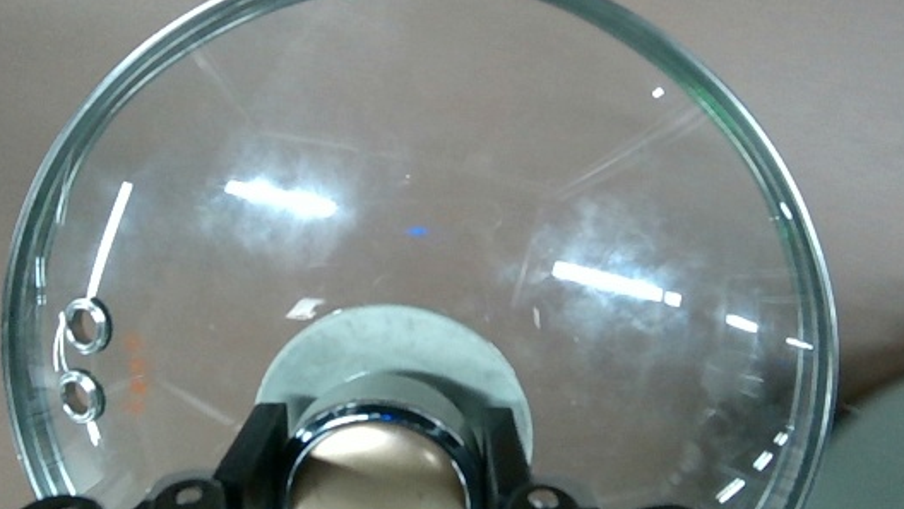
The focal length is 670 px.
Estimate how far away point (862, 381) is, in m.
0.418
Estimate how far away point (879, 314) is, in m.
0.410
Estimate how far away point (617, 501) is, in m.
0.323
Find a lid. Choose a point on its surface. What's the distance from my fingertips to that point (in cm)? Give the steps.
Where the fingertips would meet: at (383, 464), depth: about 16.4 cm
Lid: at (201, 204), depth: about 22.2 cm
Ahead = object depth - fingertip depth = 22.2 - 16.4 = 5.8 cm
Right of the fingertips: about -6.5 cm
Down from the fingertips: about -6.5 cm
Distance = sqrt(ahead^2 + right^2 + down^2) = sqrt(5.8^2 + (-6.5)^2 + (-6.5)^2) = 10.9 cm
